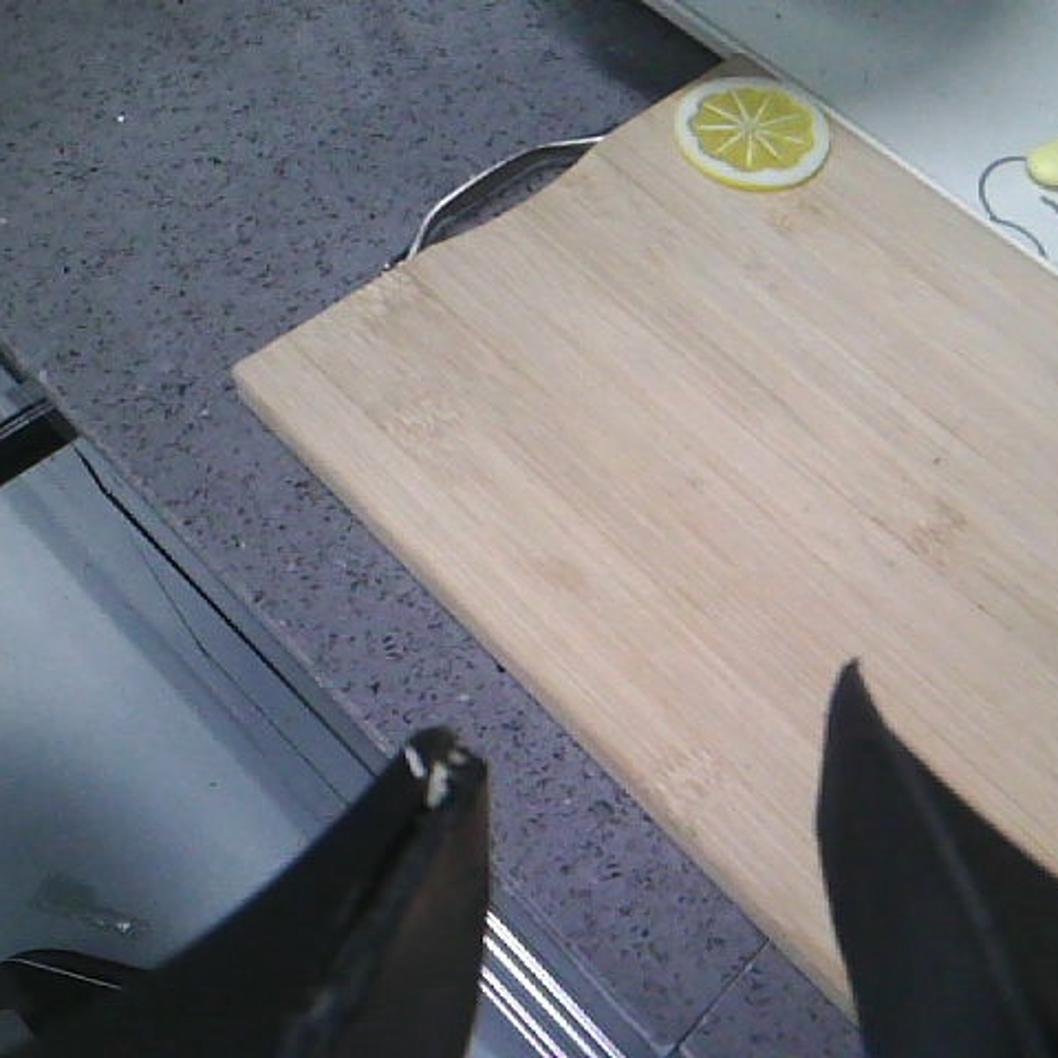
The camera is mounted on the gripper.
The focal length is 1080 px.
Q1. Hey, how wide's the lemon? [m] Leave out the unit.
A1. 0.059

